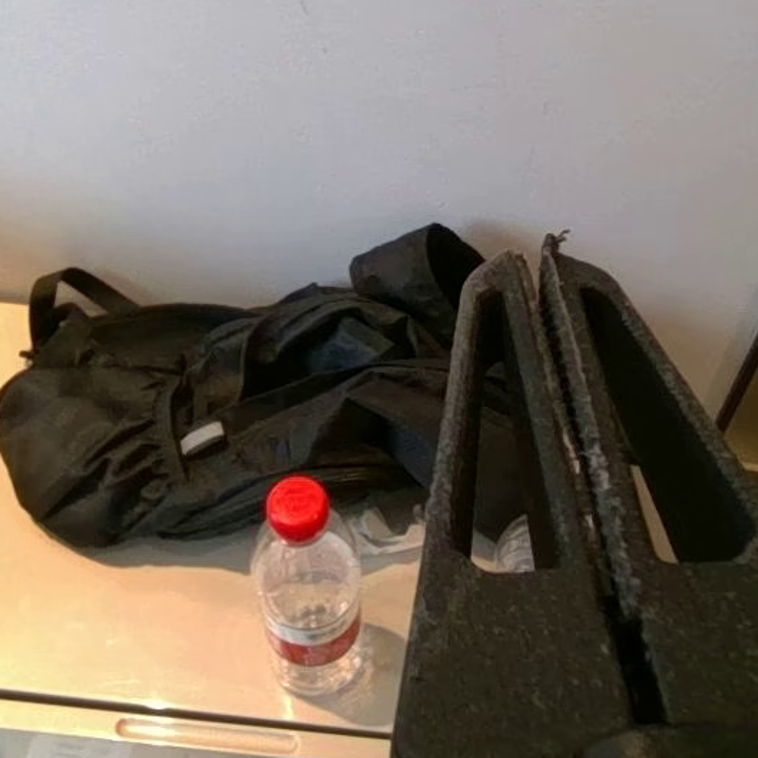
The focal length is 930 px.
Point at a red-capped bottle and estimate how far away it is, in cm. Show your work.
Location: (305, 563)
Endpoints: (260, 596), (360, 572)
Size in the image = √((360 - 260)² + (596 - 572)²) = 103 px
Real size ≈ 5.6 cm
Distance from the camera = focal length × real size / size in the image = 930 × 5.6 / 103 = 50.6 cm
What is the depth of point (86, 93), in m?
0.66
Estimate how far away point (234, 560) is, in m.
0.67
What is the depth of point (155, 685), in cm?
61.6
